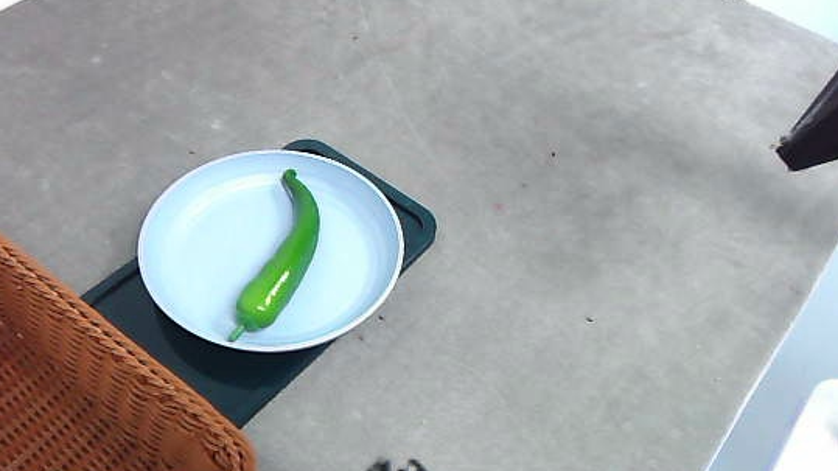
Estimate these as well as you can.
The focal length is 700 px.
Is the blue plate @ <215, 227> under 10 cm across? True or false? false
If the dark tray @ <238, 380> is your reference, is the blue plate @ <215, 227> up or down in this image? up
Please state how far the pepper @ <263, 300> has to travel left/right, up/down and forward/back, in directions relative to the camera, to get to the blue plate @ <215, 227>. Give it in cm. left: 5.2, up: 6.4 and forward: 6.6
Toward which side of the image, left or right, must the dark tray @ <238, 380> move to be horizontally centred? right
